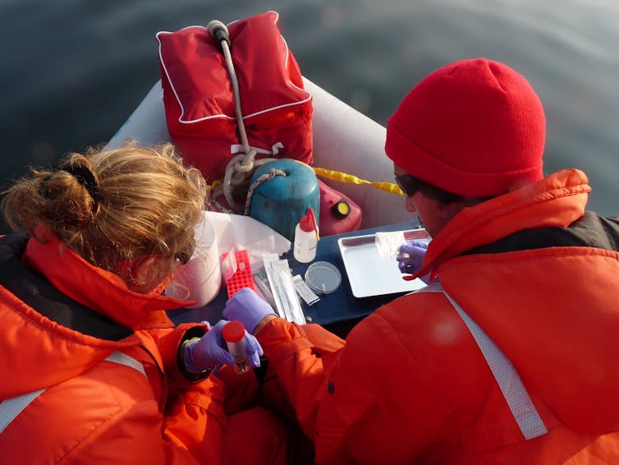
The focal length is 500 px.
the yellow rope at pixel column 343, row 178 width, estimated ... 0.03 metres.
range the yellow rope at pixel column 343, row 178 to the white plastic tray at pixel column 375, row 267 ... 0.44 metres.
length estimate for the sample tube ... 0.11 metres.
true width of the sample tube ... 0.04 metres.
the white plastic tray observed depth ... 1.39 metres.
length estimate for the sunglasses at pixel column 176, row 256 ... 0.16 metres.
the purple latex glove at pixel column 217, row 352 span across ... 0.09 metres.
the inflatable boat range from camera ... 1.88 metres.
